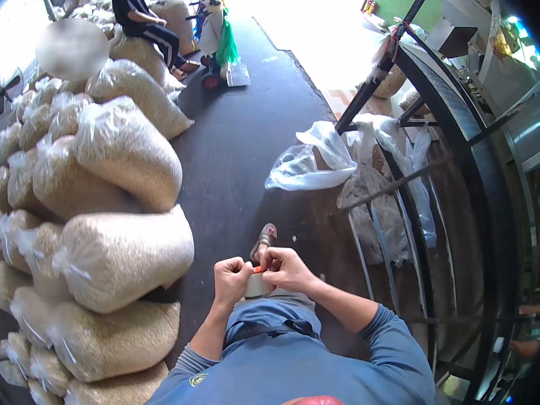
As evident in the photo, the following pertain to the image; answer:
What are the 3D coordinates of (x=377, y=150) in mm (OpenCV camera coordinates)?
(1147, -545, 1961)

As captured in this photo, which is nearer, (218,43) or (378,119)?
(218,43)

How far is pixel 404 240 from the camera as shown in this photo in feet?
5.332

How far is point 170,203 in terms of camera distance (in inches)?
55.46

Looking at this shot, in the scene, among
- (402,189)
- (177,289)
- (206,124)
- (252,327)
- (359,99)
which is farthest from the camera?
(206,124)

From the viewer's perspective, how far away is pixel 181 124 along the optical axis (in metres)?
1.632

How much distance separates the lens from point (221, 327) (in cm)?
38.6

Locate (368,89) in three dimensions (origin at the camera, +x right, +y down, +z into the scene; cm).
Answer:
(66.6, -74.2, 111.7)

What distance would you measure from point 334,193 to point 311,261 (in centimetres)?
61.6

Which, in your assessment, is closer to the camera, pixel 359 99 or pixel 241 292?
pixel 241 292

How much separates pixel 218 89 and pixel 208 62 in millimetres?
466

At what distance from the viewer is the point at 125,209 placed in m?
1.200

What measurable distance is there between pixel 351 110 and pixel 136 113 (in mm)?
1445

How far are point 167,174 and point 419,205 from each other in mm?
2249

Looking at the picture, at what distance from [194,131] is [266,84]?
3.142 ft

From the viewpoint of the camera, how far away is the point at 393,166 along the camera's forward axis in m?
1.625

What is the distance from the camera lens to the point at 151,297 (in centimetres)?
118.8

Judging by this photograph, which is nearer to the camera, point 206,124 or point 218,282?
point 218,282

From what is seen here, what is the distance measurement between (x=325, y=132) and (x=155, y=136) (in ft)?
4.684

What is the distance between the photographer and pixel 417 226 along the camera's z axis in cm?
155.3

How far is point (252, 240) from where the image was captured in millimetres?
1550

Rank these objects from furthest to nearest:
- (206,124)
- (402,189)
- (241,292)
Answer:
(206,124)
(402,189)
(241,292)

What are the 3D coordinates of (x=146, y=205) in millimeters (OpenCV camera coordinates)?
(-870, 18, 1285)
